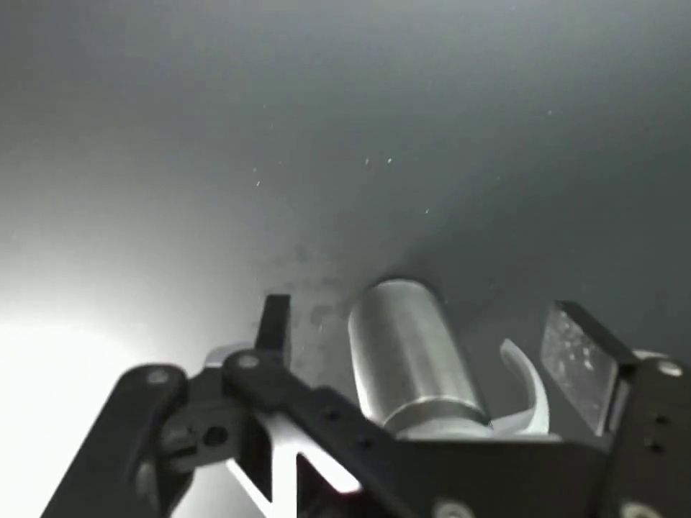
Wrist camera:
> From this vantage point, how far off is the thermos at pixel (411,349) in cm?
38.8 cm
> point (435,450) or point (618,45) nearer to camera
point (435,450)
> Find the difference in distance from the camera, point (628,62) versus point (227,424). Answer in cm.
34.9 cm
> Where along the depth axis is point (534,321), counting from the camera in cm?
54.1 cm
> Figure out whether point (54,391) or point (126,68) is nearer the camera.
point (126,68)
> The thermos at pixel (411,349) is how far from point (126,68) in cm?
33.3 cm
